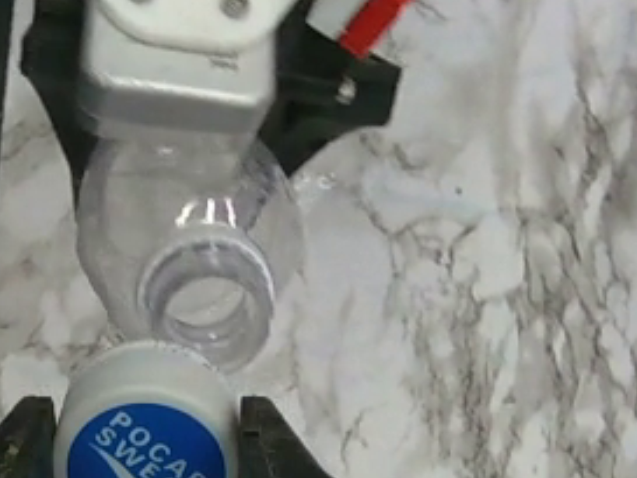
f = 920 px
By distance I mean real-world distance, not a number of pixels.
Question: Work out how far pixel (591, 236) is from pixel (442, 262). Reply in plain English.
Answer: The Euclidean distance from pixel (591, 236) to pixel (442, 262) measures 8.2cm.

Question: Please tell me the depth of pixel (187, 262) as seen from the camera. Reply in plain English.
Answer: Judging by eye, pixel (187, 262) is 20.6cm from the camera.

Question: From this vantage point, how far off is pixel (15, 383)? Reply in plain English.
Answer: From the viewpoint of this photo, pixel (15, 383) is 44.1cm away.

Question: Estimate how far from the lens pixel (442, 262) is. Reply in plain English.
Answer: The photo places pixel (442, 262) at a depth of 49.0cm.

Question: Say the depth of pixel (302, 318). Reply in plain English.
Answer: From where the picture was taken, pixel (302, 318) is about 47.3cm away.

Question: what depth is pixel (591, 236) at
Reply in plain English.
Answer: Pixel (591, 236) appears at a camera distance of 50.8cm.

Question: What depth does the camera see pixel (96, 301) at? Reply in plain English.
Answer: The camera's distance to pixel (96, 301) comes out to 45.1cm.

